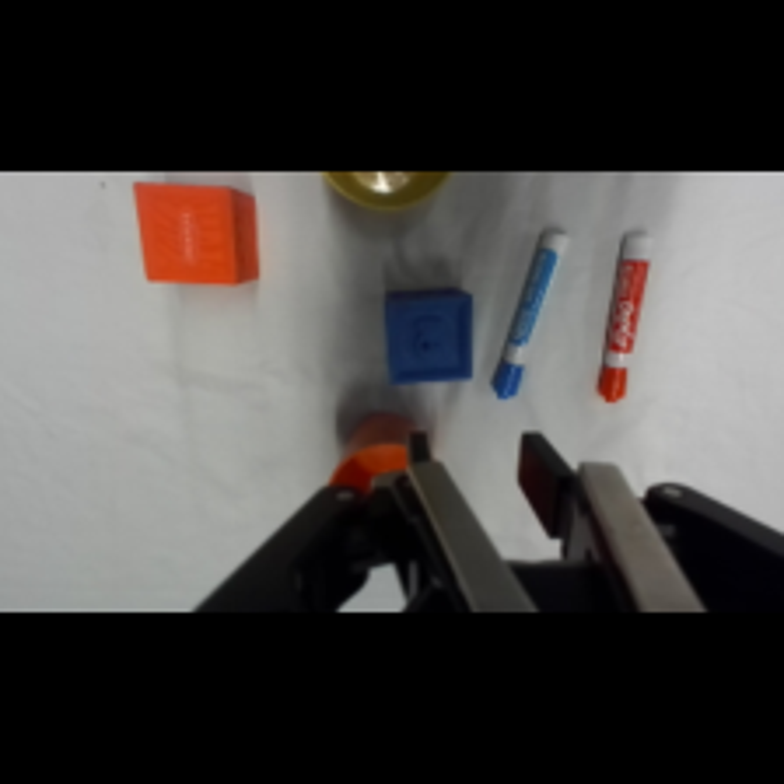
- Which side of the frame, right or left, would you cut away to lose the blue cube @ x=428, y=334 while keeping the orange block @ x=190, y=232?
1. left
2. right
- 2.
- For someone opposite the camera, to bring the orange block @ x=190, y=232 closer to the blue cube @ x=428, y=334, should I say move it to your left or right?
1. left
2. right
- 1.
